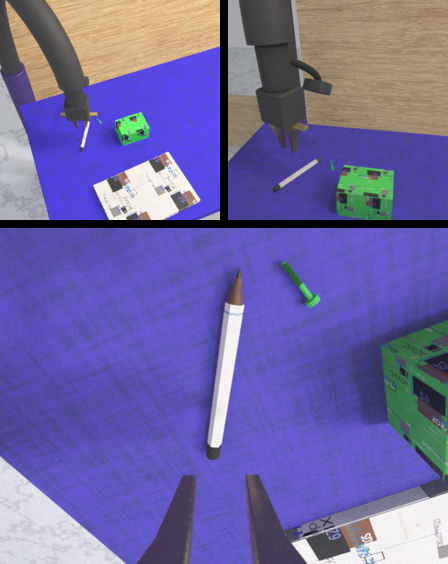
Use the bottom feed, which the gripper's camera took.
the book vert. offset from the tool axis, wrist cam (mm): down by 137
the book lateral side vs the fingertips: right
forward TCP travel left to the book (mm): 62
